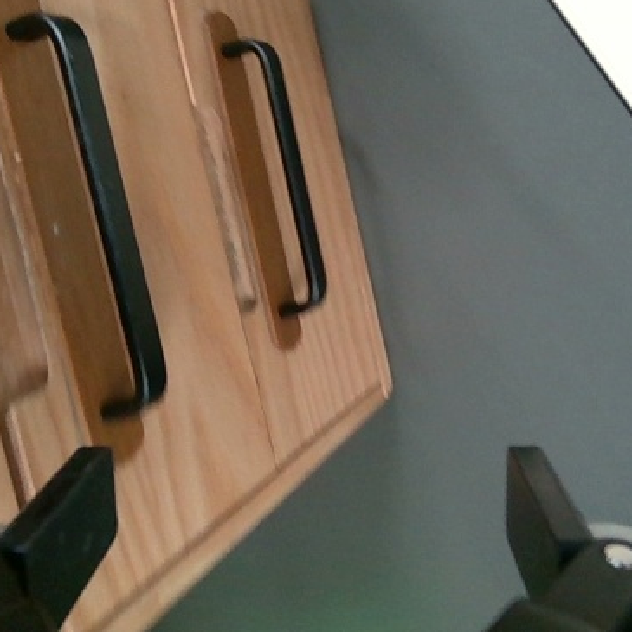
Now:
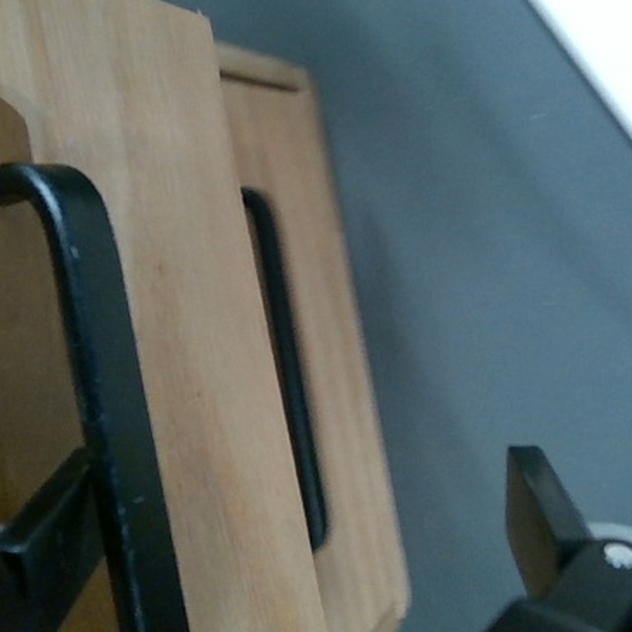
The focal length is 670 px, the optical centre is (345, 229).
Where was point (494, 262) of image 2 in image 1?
[450, 110]
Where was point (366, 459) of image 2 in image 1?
[354, 272]
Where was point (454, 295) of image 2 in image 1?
[420, 139]
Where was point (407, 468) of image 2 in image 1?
[387, 282]
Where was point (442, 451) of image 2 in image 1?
[414, 265]
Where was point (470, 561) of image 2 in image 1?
[437, 350]
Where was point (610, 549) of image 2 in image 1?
on the gripper
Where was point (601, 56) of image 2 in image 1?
out of view
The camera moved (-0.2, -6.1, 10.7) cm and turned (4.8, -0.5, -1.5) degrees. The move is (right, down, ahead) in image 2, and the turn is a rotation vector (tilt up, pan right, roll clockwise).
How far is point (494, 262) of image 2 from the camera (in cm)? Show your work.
Same point in image 1: (450, 110)
Lens distortion: small
Without the rotation = (450, 110) rotated by (-4.8, 0.5, 1.5) degrees = (457, 170)
Shift in y = 170 - 262 = -92 px
Pixels from centre = 170 - 229 = -59 px
Depth = (focal length · move down - pixels from centre · move ahead) / shift = (670 · (-6.1) - (-59) · 10.7) / (-92) = (-4087 - (-631.3)) / (-92) = -3455.7 / (-92) = 37.6 cm
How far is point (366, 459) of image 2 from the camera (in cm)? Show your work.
Same point in image 1: (354, 272)
Lens distortion: small
Without the rotation = (354, 272) rotated by (-4.8, 0.5, 1.5) degrees = (358, 329)
Shift in y = 329 - 459 = -130 px
Pixels from centre = 329 - 229 = 100 px
Depth = (focal length · move down - pixels from centre · move ahead) / shift = (670 · (-6.1) - 100 · 10.7) / (-130) = (-4087 - 1070) / (-130) = -5157 / (-130) = 39.7 cm
